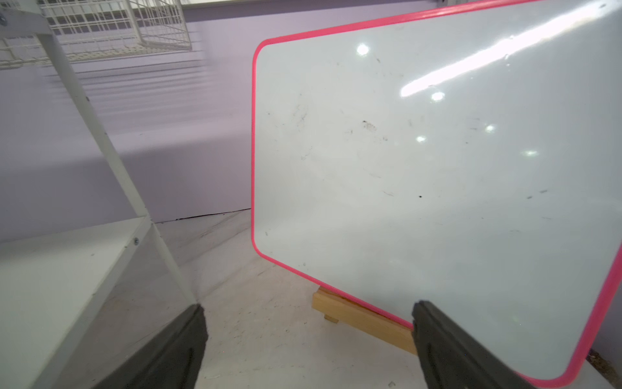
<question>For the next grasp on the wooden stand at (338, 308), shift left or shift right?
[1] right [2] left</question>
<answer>[1]</answer>
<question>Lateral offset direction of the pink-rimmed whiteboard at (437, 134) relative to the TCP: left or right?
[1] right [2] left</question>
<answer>[1]</answer>
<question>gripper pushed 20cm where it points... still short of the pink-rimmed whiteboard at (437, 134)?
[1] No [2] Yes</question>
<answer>[1]</answer>
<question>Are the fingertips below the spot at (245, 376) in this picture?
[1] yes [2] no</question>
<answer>[2]</answer>
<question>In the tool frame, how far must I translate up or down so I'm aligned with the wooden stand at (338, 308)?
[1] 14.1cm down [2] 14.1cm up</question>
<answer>[1]</answer>
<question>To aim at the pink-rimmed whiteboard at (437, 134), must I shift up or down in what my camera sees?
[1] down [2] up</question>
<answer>[2]</answer>
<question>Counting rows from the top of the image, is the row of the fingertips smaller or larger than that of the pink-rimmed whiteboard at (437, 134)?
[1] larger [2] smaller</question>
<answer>[1]</answer>
